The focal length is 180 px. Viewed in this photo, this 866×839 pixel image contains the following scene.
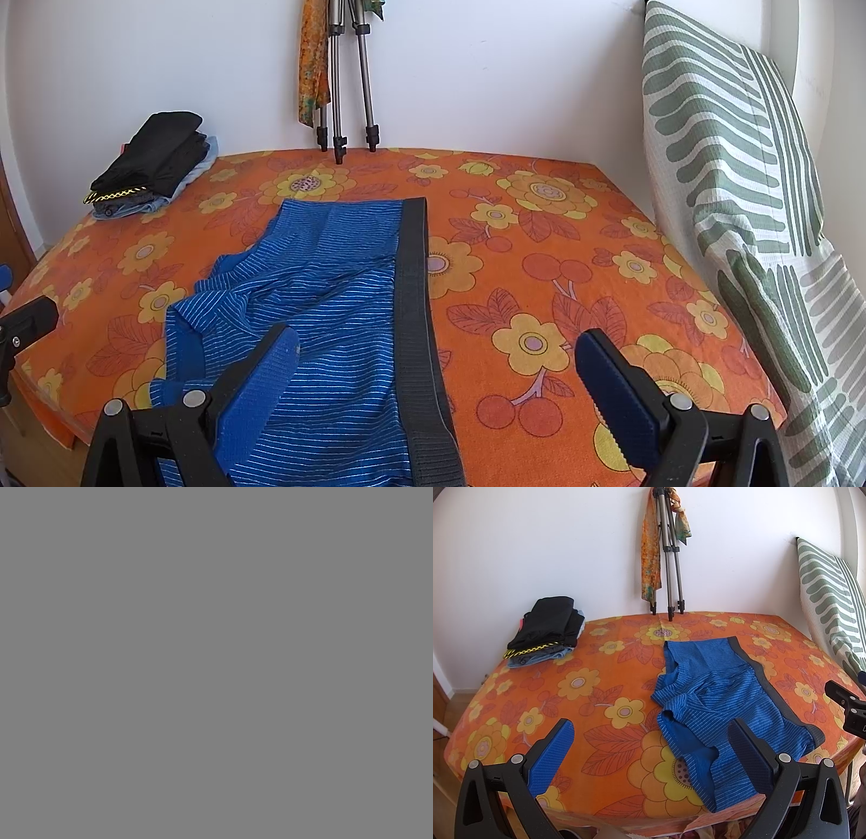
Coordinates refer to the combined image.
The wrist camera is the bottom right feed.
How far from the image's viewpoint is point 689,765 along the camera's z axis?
19.6cm

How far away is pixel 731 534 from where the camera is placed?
0.516 meters

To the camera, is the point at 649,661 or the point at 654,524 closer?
the point at 649,661

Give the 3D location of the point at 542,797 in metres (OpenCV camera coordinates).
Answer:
(-0.153, 0.189, 0.171)

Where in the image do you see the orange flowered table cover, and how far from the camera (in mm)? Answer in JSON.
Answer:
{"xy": [601, 682], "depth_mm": 378}

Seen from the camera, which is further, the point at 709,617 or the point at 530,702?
the point at 709,617

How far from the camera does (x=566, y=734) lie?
0.308ft

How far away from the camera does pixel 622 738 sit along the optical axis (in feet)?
0.856

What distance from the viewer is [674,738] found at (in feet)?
0.827

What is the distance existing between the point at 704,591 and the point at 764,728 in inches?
22.46

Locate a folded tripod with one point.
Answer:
(669, 558)

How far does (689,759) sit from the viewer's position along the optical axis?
200mm

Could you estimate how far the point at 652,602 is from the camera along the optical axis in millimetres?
631

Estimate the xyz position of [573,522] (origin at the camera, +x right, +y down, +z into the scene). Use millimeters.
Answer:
(-276, -510, 471)

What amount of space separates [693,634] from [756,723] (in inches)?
13.74

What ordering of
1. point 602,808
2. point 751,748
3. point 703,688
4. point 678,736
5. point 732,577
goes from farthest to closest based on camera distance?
1. point 732,577
2. point 703,688
3. point 678,736
4. point 602,808
5. point 751,748

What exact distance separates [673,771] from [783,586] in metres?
0.875

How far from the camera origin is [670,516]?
46.0cm

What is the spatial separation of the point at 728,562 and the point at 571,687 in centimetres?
68.8
